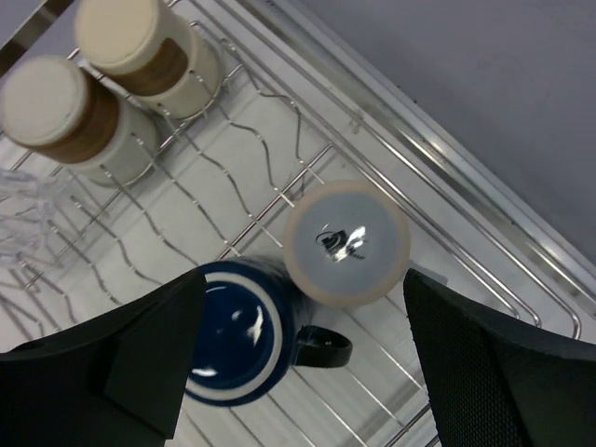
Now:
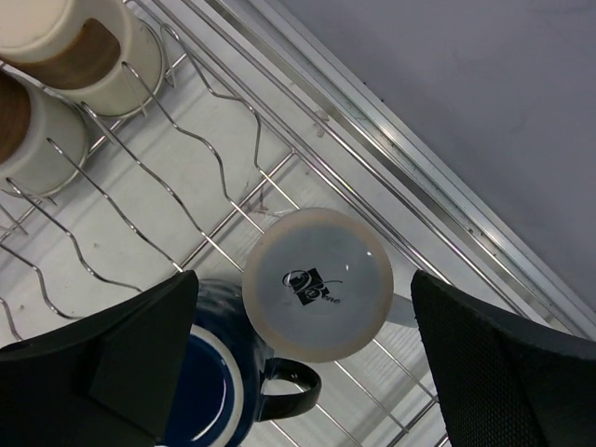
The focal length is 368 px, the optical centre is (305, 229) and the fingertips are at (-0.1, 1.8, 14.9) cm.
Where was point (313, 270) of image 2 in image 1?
[341, 232]
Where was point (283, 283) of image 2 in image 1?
[316, 242]
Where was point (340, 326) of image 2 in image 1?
[364, 278]
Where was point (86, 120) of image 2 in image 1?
[158, 124]
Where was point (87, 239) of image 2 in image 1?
[160, 217]
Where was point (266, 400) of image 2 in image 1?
[301, 348]
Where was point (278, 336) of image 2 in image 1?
[312, 286]
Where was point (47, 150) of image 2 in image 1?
[130, 144]
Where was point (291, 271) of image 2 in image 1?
[322, 232]
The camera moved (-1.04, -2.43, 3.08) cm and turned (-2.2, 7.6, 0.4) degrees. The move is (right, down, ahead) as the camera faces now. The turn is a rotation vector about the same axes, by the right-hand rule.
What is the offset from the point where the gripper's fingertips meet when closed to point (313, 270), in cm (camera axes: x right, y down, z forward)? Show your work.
Same point in image 1: (341, 232)
Lens distortion: small
With the camera's turn undone = (341, 232) rotated by (2.2, -7.6, -0.4) degrees = (292, 218)
Disparity in y = 218 - 270 = -52 px
Pixels from centre = 218 - 229 = -11 px
Depth = (focal length * move down - pixels from centre * move ahead) / disparity = (368 * (-2.43) - (-11) * 3.08) / (-52) = (-894.24 - (-33.88)) / (-52) = -860.36 / (-52) = 16.5 cm
Right of the camera = (x - centre x) * depth / focal length = (313 - 305) * 16.5 / 368 = 0.4 cm
Down from the camera = (y - centre y) * depth / focal length = (270 - 229) * 16.5 / 368 = 1.8 cm
Offset = (right, down, depth) - fingertips = (0.4, 1.8, 16.5) - (-0.1, 1.8, 14.9) = (0.5, 0.0, 1.6) cm
Between the fingers? maybe
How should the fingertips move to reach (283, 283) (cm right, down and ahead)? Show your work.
Same point in image 1: (316, 242)
Lens distortion: small
With the camera's turn undone = (316, 242) rotated by (2.2, -7.6, -0.4) degrees = (267, 228)
Disparity in y = 228 - 283 = -55 px
Pixels from centre = 228 - 229 = -1 px
Depth = (focal length * move down - pixels from centre * move ahead) / disparity = (368 * (-2.43) - (-1) * 3.08) / (-55) = (-894.24 - (-3.08)) / (-55) = -891.16 / (-55) = 16.2 cm
Right of the camera = (x - centre x) * depth / focal length = (283 - 305) * 16.2 / 368 = -1.0 cm
Down from the camera = (y - centre y) * depth / focal length = (283 - 229) * 16.2 / 368 = 2.4 cm
Offset = (right, down, depth) - fingertips = (-1.0, 2.4, 16.2) - (-0.1, 1.8, 14.9) = (-0.9, 0.6, 1.3) cm
Between the fingers? maybe
